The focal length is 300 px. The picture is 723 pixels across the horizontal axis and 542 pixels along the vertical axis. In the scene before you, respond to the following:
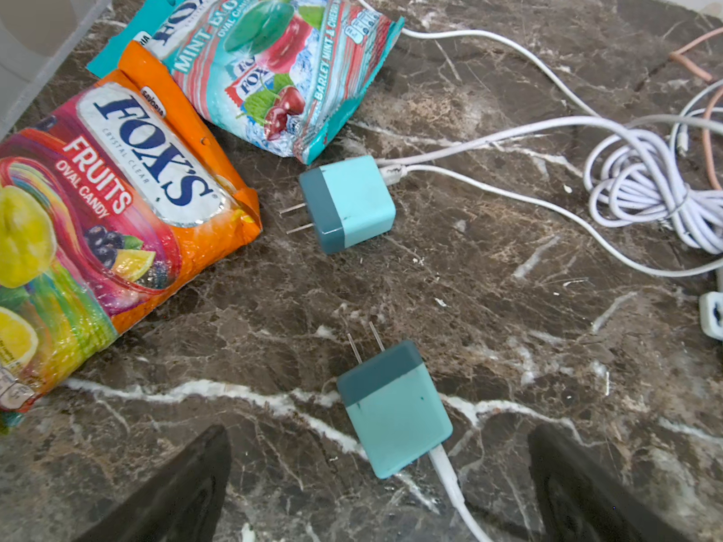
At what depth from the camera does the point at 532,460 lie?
9.0 cm

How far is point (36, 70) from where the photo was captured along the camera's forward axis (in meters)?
0.267

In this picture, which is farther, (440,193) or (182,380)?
(440,193)

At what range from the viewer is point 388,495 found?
14.9 centimetres

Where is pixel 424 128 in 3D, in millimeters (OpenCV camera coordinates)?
(45, -95, 213)

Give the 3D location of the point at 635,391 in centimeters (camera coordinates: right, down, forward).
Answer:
(15.7, 6.4, 16.3)

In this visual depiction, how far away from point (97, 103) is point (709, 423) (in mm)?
373

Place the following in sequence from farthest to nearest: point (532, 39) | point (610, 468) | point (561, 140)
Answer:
point (532, 39), point (561, 140), point (610, 468)

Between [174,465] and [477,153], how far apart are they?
220 millimetres

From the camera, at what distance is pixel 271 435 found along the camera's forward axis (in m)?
0.156

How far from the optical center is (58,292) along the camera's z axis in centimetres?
14.7

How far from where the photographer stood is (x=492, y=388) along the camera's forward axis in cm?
16.3

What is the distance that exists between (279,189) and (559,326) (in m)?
0.188

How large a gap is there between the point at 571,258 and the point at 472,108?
0.399ft

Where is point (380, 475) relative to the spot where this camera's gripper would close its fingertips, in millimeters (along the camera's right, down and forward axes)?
(4, 33, 38)

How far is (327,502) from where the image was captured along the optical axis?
148mm

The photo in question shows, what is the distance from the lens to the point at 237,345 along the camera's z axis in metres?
0.168

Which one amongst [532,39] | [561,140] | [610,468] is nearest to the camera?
[610,468]

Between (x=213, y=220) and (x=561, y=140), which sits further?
(x=561, y=140)

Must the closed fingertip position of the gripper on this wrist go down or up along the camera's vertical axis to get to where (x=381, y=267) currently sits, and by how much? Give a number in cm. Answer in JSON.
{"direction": "up", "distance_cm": 5.3}

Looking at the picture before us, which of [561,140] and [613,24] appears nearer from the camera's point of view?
[561,140]

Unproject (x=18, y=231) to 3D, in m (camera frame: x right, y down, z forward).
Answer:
(-0.163, -0.018, 0.155)

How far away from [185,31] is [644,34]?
1.192 ft

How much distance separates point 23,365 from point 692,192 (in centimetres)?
37.2

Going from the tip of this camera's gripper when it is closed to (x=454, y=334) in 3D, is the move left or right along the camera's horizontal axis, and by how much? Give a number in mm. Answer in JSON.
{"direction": "right", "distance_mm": 49}

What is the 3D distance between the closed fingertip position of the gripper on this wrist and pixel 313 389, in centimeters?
7.5

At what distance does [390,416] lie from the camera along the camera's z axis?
135 mm
